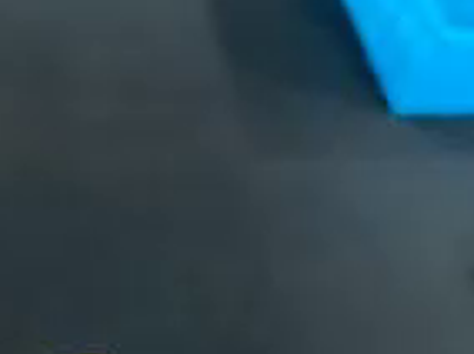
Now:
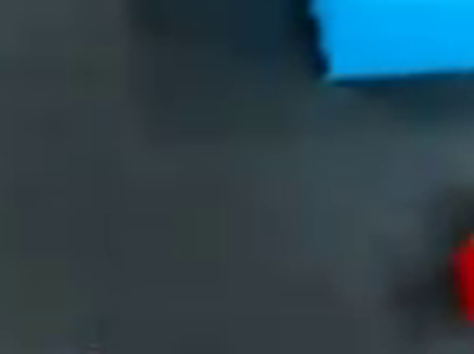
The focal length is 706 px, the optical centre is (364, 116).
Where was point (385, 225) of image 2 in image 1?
[455, 221]
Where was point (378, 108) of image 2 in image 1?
[431, 135]
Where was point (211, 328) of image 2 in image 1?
[342, 300]
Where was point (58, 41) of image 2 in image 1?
[160, 63]
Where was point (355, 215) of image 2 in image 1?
[432, 213]
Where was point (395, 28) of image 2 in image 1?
[455, 66]
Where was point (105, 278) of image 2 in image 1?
[243, 260]
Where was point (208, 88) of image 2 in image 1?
[298, 111]
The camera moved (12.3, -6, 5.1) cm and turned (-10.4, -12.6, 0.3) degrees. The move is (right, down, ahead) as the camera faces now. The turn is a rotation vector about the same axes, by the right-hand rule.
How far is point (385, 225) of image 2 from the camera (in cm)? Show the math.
Same point in image 1: (455, 221)
Lens distortion: small
Without the rotation = (455, 221) rotated by (10.4, 12.6, -0.3) degrees = (619, 93)
Shift in x = 619 - 385 = 234 px
Pixels from centre = 619 - 364 = 255 px
Depth = (focal length * move right - pixels from centre * move ahead) / shift = (706 * 12.3 - 255 * 5.1) / 234 = (8683.8 - 1300.5) / 234 = 7383.3 / 234 = 31.6 cm
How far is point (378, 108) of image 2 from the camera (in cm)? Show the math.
Same point in image 1: (431, 135)
Lens distortion: small
Without the rotation = (431, 135) rotated by (10.4, 12.6, -0.3) degrees = (596, 2)
Shift in x = 596 - 378 = 218 px
Pixels from centre = 596 - 364 = 232 px
Depth = (focal length * move right - pixels from centre * move ahead) / shift = (706 * 12.3 - 232 * 5.1) / 218 = (8683.8 - 1183.2) / 218 = 7500.6 / 218 = 34.4 cm
